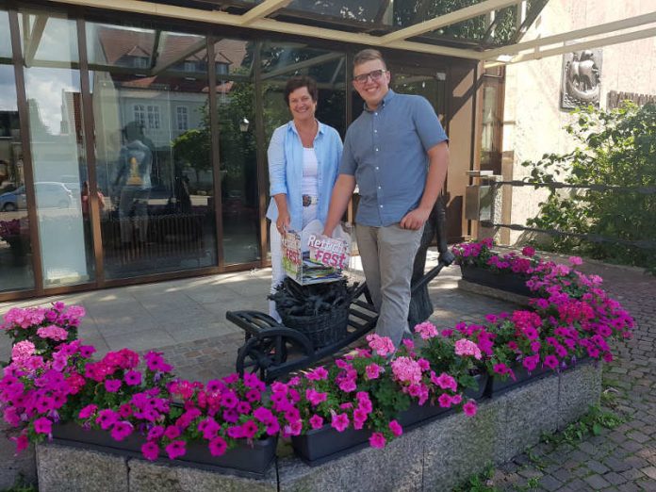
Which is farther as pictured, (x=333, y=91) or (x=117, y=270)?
(x=333, y=91)

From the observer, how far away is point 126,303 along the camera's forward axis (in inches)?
201

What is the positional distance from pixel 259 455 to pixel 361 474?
1.51ft

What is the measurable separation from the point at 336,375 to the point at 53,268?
4332mm

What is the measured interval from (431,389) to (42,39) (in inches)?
201

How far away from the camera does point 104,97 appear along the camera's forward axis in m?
5.57

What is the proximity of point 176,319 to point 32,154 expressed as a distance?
235cm

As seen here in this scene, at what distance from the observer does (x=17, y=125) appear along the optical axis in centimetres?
516

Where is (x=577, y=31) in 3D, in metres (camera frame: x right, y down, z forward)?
(2.88, -2.48, 6.12)

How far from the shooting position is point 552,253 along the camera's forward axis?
8031mm

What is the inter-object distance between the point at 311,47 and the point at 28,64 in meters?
3.14

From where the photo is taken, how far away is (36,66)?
17.0 ft

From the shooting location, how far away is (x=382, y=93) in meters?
2.92

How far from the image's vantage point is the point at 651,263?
640 cm

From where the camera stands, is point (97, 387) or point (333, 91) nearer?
point (97, 387)

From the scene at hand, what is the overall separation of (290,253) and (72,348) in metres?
1.28

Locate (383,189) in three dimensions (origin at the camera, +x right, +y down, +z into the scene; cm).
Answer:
(31, -32, 300)

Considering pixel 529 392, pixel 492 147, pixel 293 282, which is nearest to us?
pixel 529 392

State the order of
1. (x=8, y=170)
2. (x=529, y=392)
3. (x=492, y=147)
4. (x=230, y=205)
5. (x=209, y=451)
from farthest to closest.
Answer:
(x=492, y=147) → (x=230, y=205) → (x=8, y=170) → (x=529, y=392) → (x=209, y=451)

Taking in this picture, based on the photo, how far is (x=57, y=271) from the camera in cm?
557

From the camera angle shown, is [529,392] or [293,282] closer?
[529,392]

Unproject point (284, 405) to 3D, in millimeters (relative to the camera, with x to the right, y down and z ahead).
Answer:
(-172, 627, 2082)

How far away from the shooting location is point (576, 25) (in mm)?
8961
